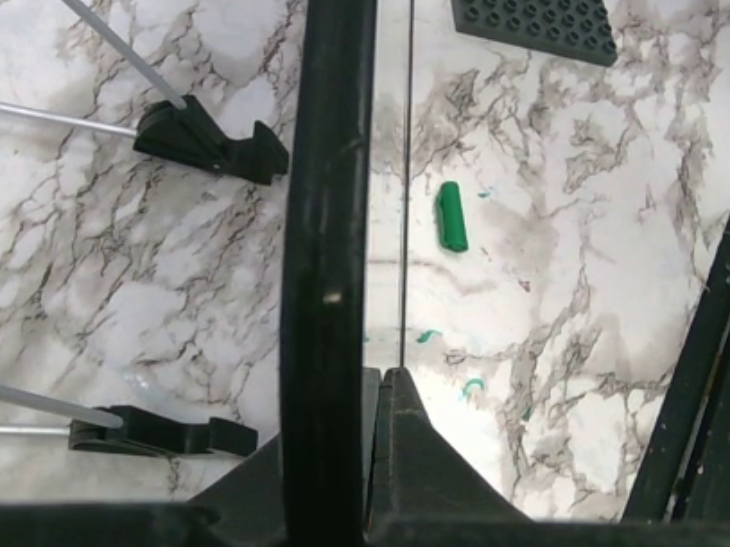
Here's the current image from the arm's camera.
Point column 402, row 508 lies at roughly 3.1 inches from the camera.
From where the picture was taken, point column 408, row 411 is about 4.6 inches away.
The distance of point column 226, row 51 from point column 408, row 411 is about 13.0 inches.
